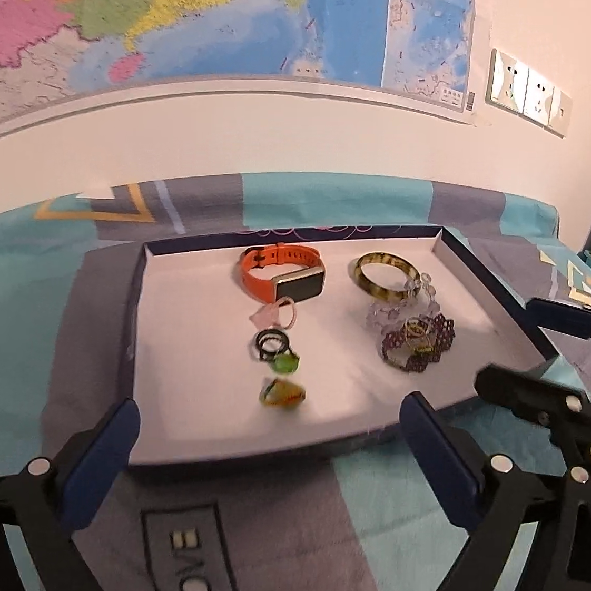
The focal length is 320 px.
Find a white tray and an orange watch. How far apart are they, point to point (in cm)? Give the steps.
White tray: at (200, 378), depth ≈ 19.1 cm
Orange watch: at (299, 285), depth ≈ 23.5 cm
Gap across the image ≈ 8.7 cm
Depth gap = 23.5 - 19.1 = 4.4 cm
Straight-line distance = √(gap across the image² + depth gap²) = √(8.7² + 4.4²) = 9.7 cm
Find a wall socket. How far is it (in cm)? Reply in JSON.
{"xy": [507, 88], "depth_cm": 28.9}
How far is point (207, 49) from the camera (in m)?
0.241
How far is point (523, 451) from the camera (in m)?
0.150
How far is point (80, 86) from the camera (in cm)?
23.2
